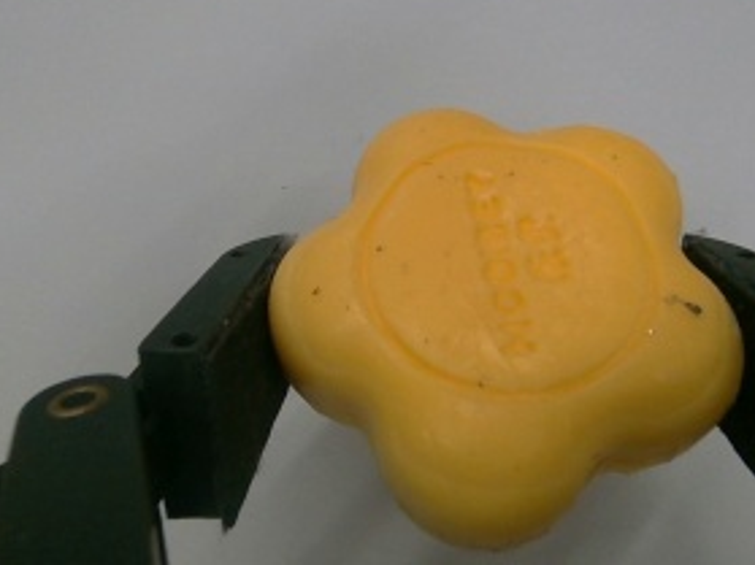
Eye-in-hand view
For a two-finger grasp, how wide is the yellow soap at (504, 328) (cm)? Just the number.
5.7
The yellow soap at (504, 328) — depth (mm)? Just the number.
68
